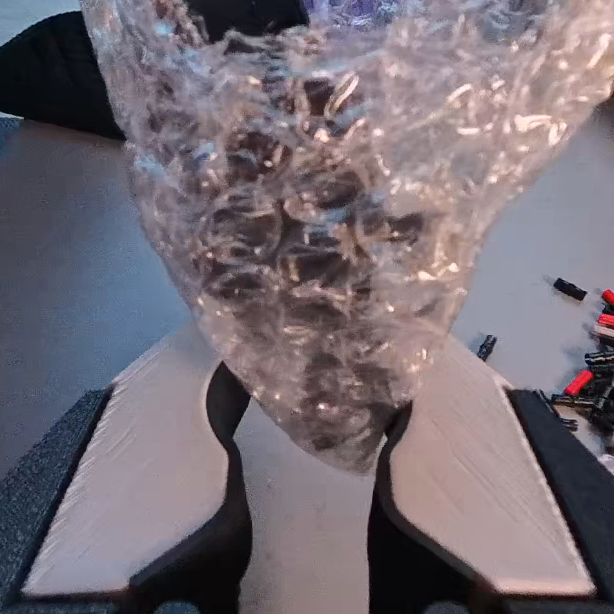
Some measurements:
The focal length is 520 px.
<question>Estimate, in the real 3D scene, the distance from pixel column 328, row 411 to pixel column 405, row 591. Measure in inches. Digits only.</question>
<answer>1.2</answer>
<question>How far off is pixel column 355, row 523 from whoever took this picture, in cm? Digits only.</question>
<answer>18.6</answer>
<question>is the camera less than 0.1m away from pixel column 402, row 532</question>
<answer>Yes</answer>
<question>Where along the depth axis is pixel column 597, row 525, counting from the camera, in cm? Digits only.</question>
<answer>6.8</answer>
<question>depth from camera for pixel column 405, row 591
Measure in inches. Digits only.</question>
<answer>2.9</answer>
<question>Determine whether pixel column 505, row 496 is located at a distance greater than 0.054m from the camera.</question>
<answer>Yes</answer>
